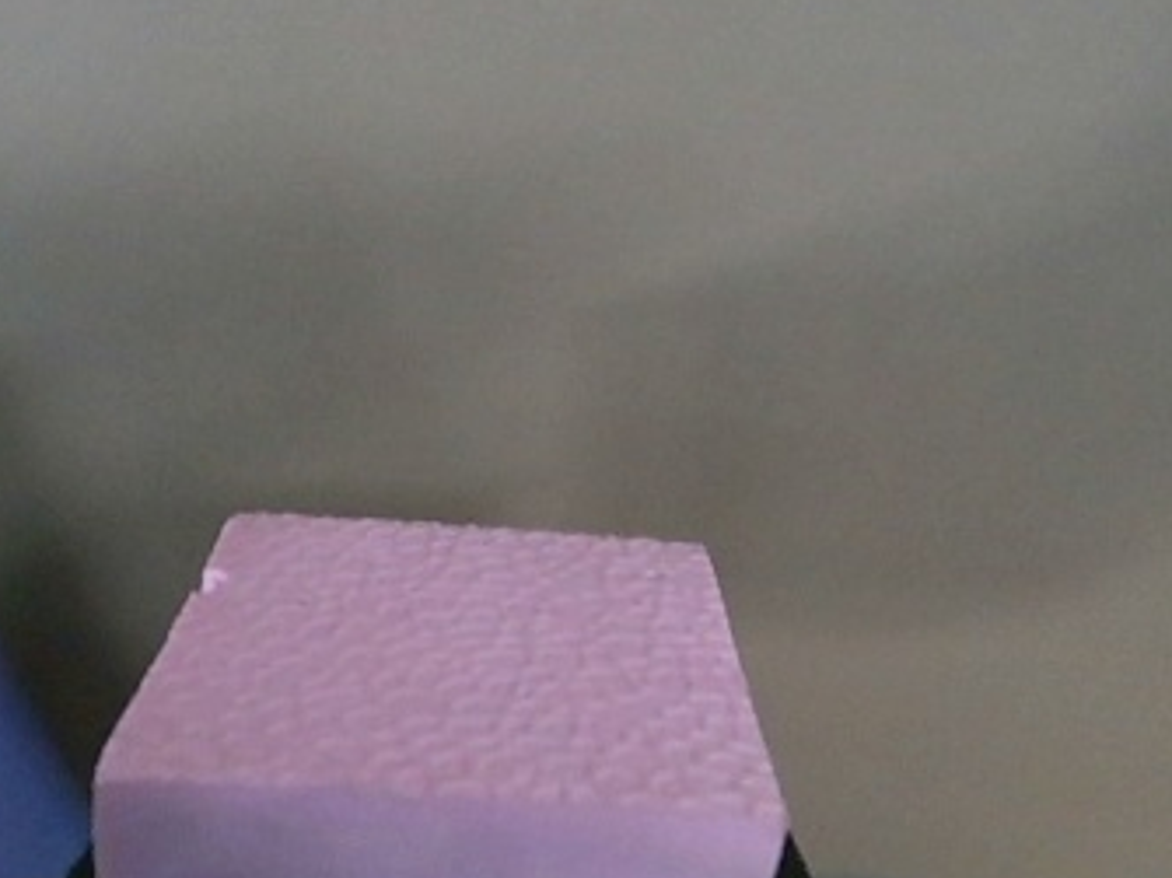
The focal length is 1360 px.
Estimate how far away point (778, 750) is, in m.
0.27
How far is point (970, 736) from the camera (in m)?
0.27
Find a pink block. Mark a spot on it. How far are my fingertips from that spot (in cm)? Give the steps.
Where the fingertips would meet: at (454, 792), depth ~ 16.4 cm
Pink block: at (439, 809), depth ~ 10.7 cm
Forward = object depth - fingertip depth = 10.7 - 16.4 = -5.7 cm
Right of the fingertips ~ 0.3 cm
Down from the fingertips ~ -1.9 cm
Straight-line distance = sqrt(forward**2 + right**2 + down**2) = sqrt((-5.7)**2 + 0.3**2 + (-1.9)**2) = 6.0 cm
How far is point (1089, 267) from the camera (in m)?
0.24
